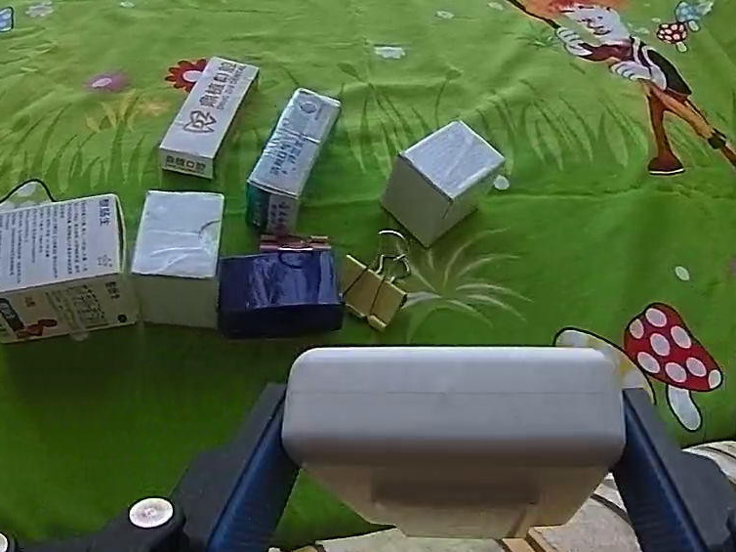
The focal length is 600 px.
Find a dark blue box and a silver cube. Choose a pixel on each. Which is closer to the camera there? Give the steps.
Dark blue box: pixel (279, 293), depth: about 23.2 cm
Silver cube: pixel (443, 178), depth: about 27.4 cm
Depths: 23.2 < 27.4
Closer: dark blue box
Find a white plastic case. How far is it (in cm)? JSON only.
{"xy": [450, 429], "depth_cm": 9.5}
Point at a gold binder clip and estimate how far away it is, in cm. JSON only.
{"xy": [375, 293], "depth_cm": 26.0}
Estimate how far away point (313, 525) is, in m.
0.21
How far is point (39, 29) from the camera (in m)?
0.32
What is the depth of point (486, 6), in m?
0.46
